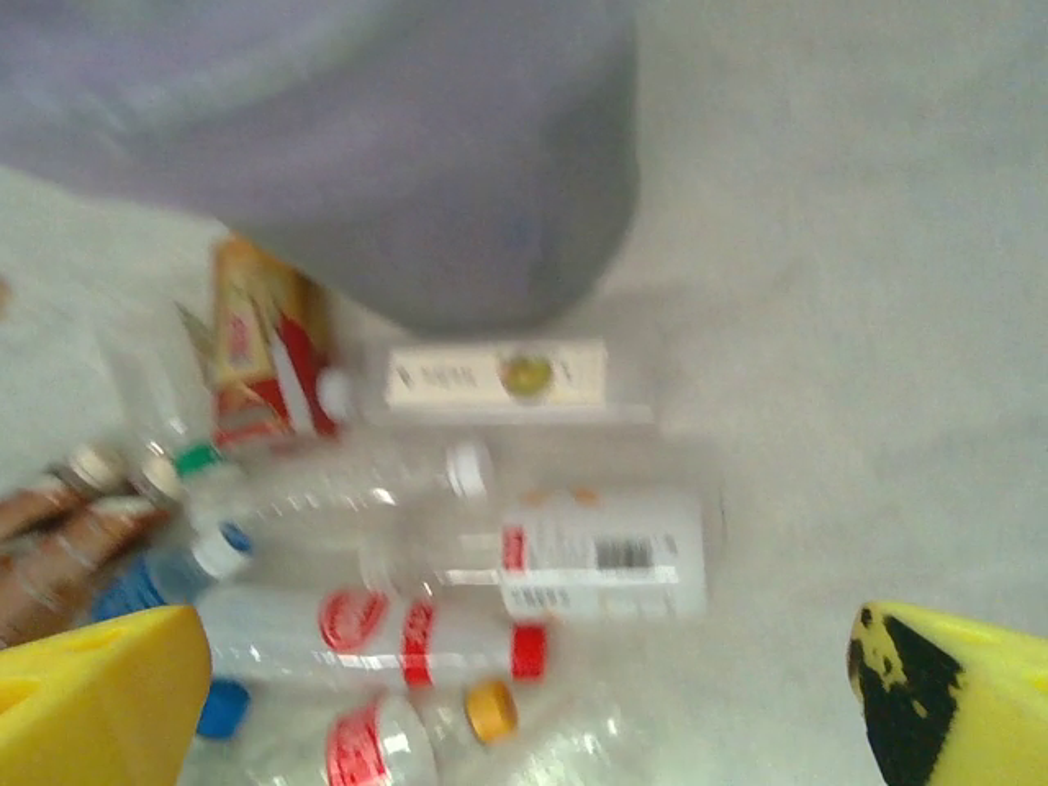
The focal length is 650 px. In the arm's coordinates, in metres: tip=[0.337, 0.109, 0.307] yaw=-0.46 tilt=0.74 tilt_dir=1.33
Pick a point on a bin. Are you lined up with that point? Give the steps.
Bin: at (377, 164)
Spot straight below the gripper: (619, 588)
Offset right in the image ≈ -0.052 m
Offset up in the image ≈ 0.121 m
Image right, in the arm's axes = (cos(yaw), sin(yaw)) = (cos(-0.46), sin(-0.46)) = (0.896, -0.444)
Image up, in the arm's axes = (-sin(yaw), cos(yaw)) = (0.444, 0.896)
Move = offset right · image right + offset up · image up = -0.052 · (0.896, -0.444) + 0.121 · (0.444, 0.896) = (0.007, 0.132) m
Goal = tip + move = (0.337, 0.109) + (0.007, 0.132) = (0.344, 0.241) m
Length of the move = √(0.007² + 0.132²) = 0.132 m
Lined up (within 0.02 m)? 0.132 ≥ 0.02, so no
